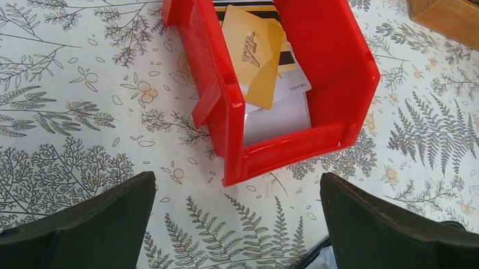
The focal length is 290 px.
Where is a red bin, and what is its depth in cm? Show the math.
Pixel: (279, 156)
Opposite edges: (195, 82), (359, 28)
Size in the image = sqrt((359 - 195)^2 + (82 - 28)^2) = 173 px
Real size ≈ 12.8 cm
Distance from the camera = focal length * real size / size in the image = 290 * 12.8 / 173 = 21.5 cm
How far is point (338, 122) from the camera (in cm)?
22.9
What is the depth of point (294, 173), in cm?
25.3
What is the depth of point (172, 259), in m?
0.201
